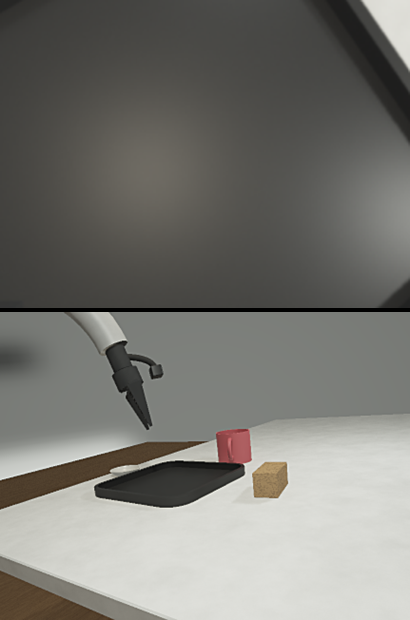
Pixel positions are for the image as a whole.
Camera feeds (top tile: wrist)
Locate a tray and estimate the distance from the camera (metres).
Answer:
(162, 155), 0.232 metres

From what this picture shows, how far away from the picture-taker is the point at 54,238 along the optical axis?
222mm

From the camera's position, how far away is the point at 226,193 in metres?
0.237

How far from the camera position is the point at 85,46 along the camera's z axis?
0.747ft

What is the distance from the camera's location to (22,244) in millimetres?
219

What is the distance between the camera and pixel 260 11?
244mm

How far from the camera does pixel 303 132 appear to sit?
0.804ft

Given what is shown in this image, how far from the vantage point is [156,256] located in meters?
0.230

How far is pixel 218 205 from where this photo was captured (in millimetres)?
236
